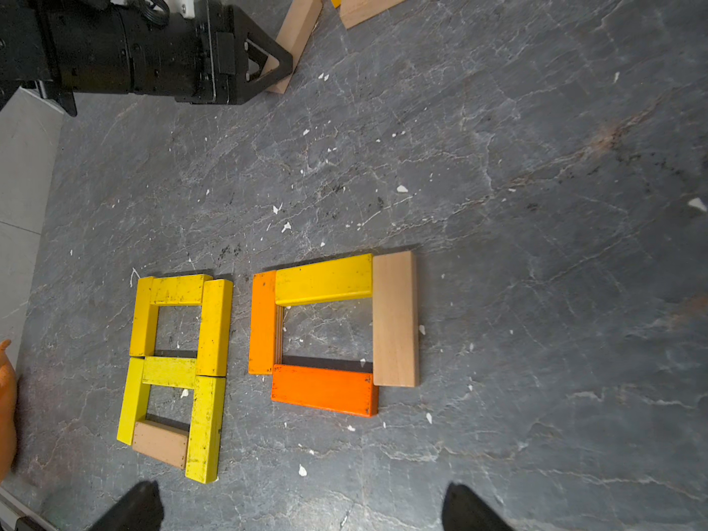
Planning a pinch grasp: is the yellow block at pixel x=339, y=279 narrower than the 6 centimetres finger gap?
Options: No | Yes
Yes
